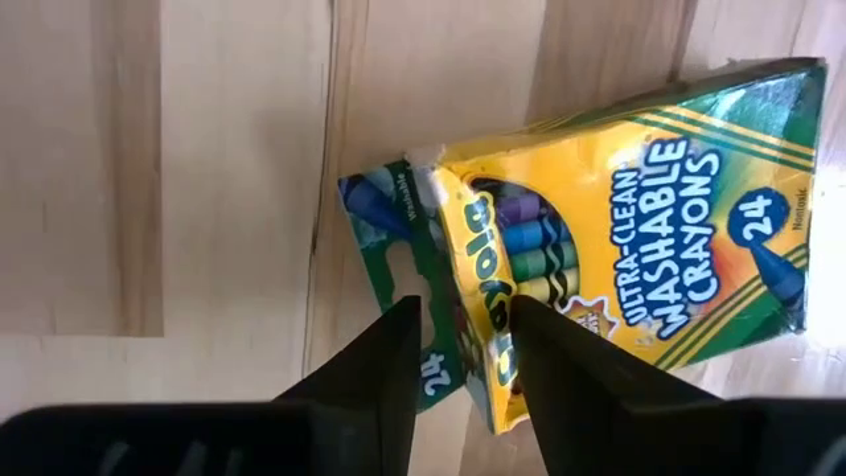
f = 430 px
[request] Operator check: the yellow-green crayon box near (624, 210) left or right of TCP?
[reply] For the yellow-green crayon box near (624, 210), it's right.
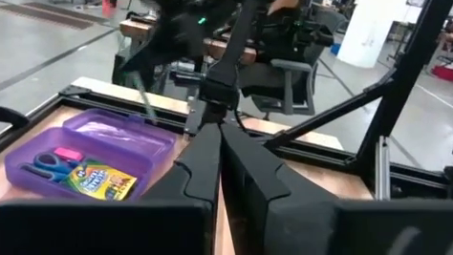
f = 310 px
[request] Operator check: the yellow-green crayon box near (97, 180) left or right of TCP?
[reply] For the yellow-green crayon box near (97, 180), it's left.
